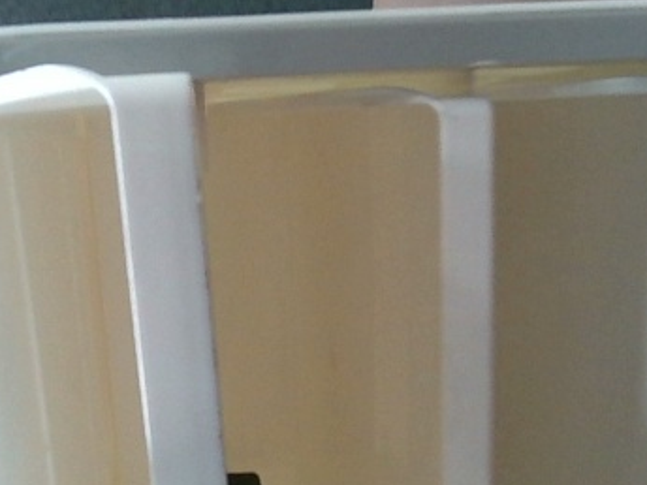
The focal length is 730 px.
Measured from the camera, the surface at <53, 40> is 5.7 inches away.
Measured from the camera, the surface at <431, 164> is 7.0 inches away.
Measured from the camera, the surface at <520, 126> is 7.7 inches away.
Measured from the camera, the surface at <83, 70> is 5.5 inches away.
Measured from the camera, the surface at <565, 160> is 8.7 inches away.
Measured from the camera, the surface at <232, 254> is 10.8 inches away.
